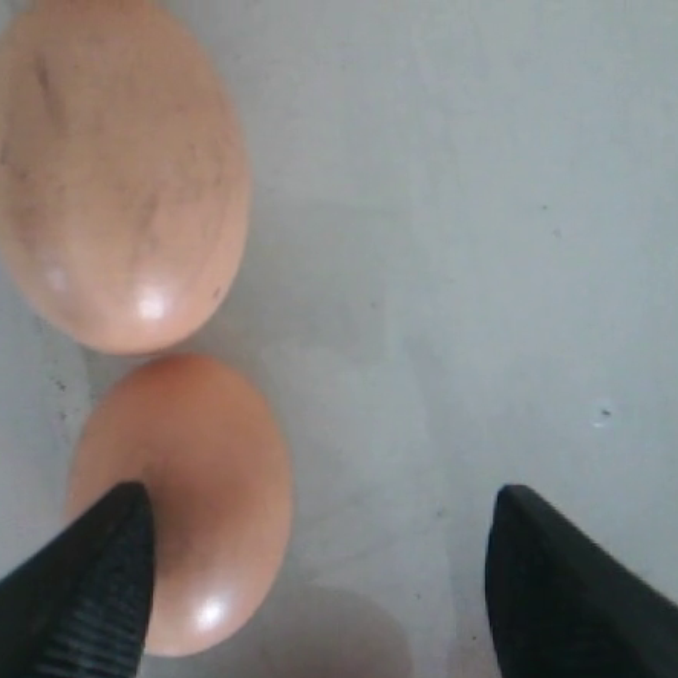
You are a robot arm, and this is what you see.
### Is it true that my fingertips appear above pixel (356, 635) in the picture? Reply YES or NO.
YES.

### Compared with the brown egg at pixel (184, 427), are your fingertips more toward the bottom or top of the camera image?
Bottom.

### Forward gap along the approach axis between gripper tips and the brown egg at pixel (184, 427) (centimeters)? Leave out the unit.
1.8

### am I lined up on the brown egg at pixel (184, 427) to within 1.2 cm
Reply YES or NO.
NO.

